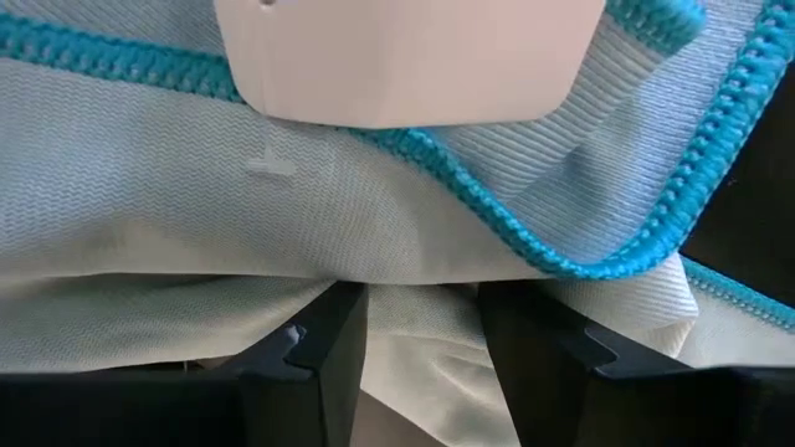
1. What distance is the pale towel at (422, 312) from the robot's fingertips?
0.007 meters
